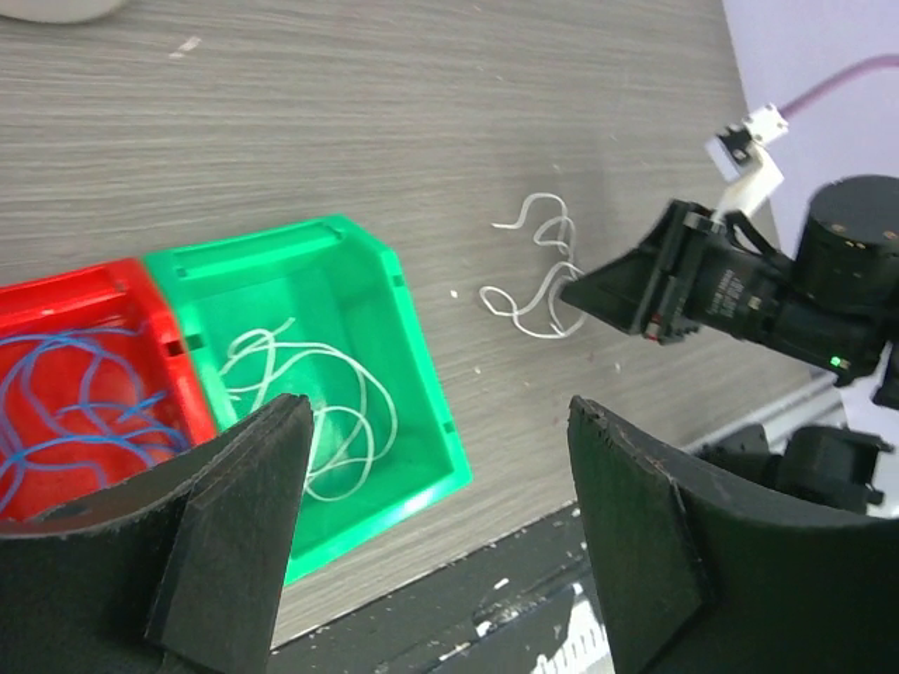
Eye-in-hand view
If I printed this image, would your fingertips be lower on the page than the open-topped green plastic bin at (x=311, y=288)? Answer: Yes
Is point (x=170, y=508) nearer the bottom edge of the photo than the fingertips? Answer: Yes
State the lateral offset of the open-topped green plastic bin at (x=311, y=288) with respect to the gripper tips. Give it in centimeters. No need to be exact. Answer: Left by 9 centimeters
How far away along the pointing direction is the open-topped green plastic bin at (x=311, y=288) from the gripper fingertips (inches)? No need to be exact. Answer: 7 inches
